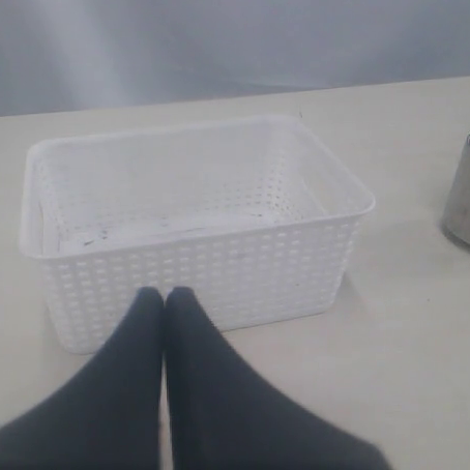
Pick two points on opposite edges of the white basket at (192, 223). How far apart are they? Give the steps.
Real size: about 20.4 cm
Edge pixels: (22, 253), (372, 209)
Size in pixels = sqrt((372 - 22)^2 + (253 - 209)^2) = 353 px
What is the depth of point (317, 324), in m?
0.350
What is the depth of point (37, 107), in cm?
79.2
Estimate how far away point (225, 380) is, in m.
0.074
